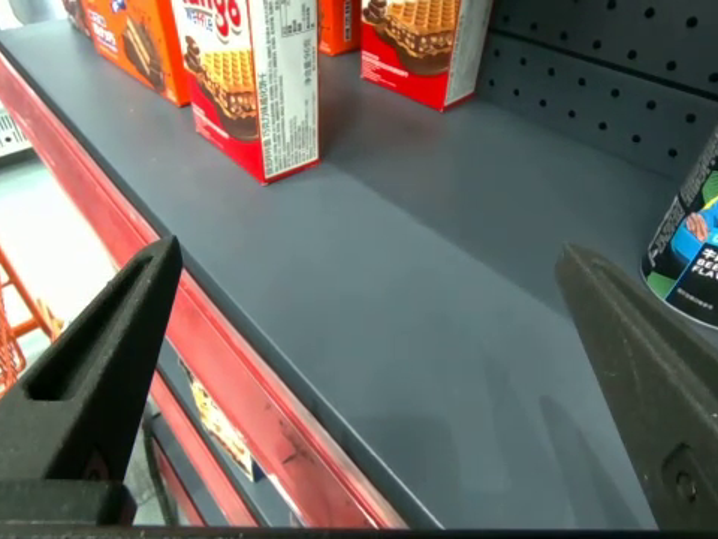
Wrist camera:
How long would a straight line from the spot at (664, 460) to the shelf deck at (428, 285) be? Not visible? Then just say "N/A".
0.184 m
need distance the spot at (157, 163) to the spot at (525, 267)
0.262 m
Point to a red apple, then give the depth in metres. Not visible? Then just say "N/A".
N/A
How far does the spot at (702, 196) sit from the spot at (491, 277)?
0.105 m
